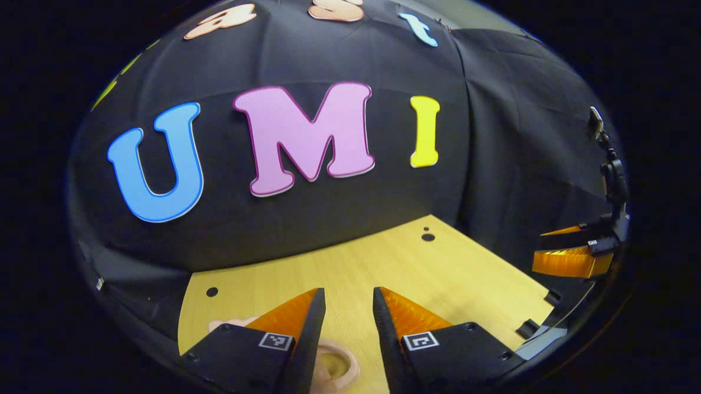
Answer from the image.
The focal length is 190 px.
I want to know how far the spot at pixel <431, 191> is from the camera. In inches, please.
28.9
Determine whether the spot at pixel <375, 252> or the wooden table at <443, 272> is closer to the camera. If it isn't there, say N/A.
wooden table at <443, 272>
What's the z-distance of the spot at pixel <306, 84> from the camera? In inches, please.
15.4
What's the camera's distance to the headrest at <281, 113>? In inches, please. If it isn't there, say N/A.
N/A
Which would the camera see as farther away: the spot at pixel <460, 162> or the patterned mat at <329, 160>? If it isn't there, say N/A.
N/A
